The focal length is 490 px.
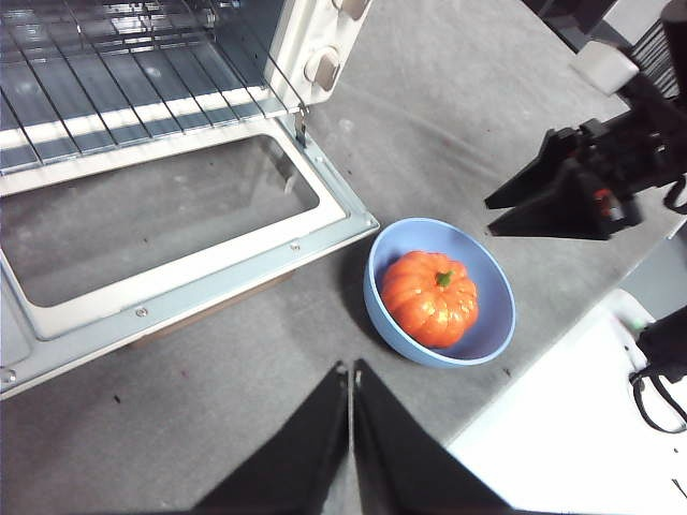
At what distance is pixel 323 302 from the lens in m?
0.42

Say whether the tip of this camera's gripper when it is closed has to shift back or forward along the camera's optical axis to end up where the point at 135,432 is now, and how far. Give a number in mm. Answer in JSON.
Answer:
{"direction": "forward", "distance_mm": 186}

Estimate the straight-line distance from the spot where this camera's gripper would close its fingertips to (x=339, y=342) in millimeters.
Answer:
281

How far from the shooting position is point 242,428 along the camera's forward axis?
335 millimetres

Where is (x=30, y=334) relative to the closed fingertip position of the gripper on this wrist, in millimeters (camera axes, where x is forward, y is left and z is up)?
(155, 184, -14)

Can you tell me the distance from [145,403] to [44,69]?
29.6cm

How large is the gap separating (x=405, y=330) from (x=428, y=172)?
237mm

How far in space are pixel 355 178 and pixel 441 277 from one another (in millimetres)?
168

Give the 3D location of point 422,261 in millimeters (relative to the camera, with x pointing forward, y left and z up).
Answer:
(409, -60, -3)

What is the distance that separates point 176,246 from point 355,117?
27.4 cm

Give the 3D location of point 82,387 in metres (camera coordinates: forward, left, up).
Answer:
(0.310, 0.171, -0.082)

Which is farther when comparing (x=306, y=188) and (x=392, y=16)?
(x=392, y=16)

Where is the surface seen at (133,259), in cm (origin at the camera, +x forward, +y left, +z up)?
(36.9, 16.4, -0.1)

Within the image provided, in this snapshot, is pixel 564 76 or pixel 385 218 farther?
pixel 564 76

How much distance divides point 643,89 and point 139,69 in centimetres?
41.4

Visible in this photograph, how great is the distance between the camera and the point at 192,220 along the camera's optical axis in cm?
40.7

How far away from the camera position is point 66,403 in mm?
302

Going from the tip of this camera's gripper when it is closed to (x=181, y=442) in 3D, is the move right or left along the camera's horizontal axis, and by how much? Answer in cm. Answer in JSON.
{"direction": "left", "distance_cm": 11.0}

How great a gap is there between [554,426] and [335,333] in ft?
0.71

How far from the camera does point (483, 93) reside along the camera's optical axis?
0.70 meters

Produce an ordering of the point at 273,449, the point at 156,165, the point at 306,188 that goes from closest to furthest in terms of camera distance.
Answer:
the point at 273,449 < the point at 156,165 < the point at 306,188

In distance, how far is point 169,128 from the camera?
408 mm

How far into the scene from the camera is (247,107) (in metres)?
0.45

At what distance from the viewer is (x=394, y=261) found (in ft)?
1.45

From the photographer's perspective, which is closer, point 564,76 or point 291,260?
point 291,260

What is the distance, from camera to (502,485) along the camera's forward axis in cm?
38.9

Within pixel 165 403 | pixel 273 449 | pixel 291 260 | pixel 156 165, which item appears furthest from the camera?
pixel 156 165
